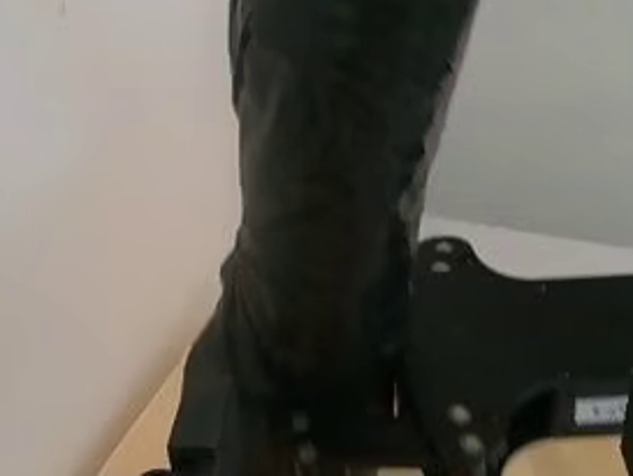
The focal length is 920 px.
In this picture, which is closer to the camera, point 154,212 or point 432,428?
point 432,428

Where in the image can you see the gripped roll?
(337,147)

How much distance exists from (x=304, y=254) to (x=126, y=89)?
12.01 inches

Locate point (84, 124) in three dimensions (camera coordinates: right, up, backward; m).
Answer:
(-0.102, 0.050, -0.423)

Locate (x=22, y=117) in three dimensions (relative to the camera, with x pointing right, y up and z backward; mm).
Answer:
(-115, 47, -376)

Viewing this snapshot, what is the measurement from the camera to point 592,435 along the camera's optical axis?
234 mm

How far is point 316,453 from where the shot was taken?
0.208m

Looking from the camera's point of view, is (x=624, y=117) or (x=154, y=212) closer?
(x=154, y=212)

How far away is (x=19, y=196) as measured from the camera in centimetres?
38.4

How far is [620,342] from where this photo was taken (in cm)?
23.2

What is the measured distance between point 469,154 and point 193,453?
0.759m

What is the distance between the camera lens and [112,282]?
47.0cm

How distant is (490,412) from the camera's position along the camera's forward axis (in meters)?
0.215

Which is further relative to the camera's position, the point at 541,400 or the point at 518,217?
the point at 518,217

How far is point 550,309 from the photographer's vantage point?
24.2 centimetres

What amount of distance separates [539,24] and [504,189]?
0.533 ft

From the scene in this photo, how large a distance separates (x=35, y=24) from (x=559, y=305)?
0.244m

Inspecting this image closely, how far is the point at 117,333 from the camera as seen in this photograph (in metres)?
0.480
